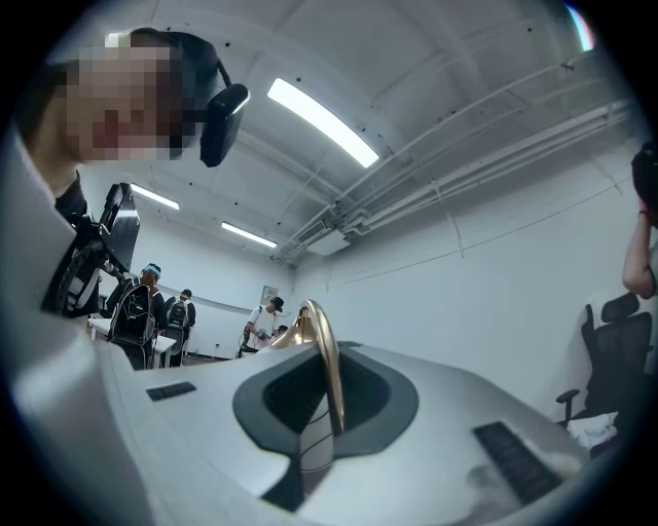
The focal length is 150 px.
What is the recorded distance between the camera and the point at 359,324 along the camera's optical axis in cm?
225.4

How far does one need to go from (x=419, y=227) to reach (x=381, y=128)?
53.50 inches

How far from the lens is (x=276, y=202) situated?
8.587ft

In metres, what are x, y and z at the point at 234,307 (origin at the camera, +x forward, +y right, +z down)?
(3.262, -2.278, 1.096)

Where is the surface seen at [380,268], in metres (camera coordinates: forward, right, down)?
(2.266, 0.748, 0.107)

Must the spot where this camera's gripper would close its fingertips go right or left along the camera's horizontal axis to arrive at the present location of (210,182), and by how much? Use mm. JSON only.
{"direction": "left", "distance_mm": 2070}

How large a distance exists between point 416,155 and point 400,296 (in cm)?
189.8

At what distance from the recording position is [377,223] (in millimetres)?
2050

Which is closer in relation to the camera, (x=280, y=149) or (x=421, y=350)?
(x=421, y=350)

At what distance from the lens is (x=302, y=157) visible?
1.938 m

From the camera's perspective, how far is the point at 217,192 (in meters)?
2.310

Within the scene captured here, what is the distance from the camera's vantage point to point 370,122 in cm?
142.3

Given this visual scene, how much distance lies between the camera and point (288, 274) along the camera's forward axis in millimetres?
4354

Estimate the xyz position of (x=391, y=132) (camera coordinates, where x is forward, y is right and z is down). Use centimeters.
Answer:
(149.7, 73.1, -158.0)

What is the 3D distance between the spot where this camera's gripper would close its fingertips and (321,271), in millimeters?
3351

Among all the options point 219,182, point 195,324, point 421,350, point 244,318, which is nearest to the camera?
point 421,350

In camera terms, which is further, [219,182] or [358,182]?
[219,182]

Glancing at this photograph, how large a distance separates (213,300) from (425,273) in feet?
13.356

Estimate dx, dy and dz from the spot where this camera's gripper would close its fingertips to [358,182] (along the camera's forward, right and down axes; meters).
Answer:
(1.550, 0.319, -0.964)

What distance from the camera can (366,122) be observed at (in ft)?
4.685

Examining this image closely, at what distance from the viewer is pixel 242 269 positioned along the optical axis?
357.0 cm

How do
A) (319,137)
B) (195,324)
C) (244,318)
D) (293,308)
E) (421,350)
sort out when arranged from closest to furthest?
(421,350) < (319,137) < (195,324) < (244,318) < (293,308)

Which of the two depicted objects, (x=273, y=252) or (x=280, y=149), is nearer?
(x=280, y=149)

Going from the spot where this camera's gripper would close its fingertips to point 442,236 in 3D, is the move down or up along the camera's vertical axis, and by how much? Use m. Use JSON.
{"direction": "up", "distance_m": 0.357}

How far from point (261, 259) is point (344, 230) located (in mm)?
2634

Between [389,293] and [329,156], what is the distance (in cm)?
206.1

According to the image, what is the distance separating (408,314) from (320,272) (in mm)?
2149
